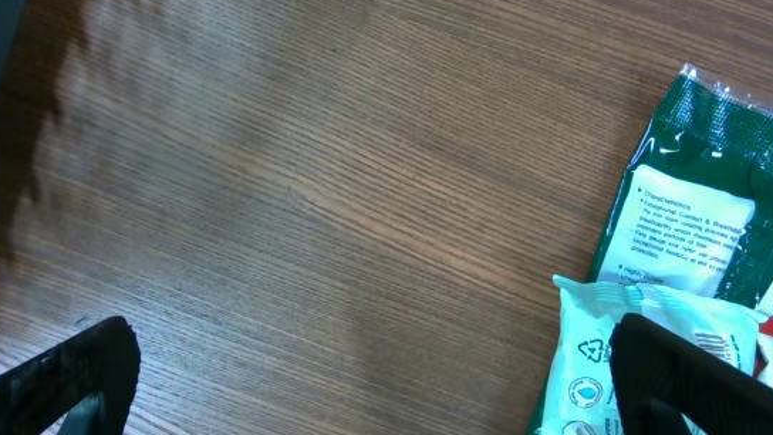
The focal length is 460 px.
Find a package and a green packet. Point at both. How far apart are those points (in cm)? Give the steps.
Package: at (715, 323), depth ≈ 18.7 cm
Green packet: at (715, 233), depth ≈ 20.0 cm
Gap across the image ≈ 3.6 cm
Depth gap = 20.0 − 18.7 = 1.3 cm
Straight-line distance = √(gap across the image² + depth gap²) = √(3.6² + 1.3²) = 3.8 cm
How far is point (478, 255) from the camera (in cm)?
21.5
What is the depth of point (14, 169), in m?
0.222
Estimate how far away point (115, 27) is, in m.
0.219
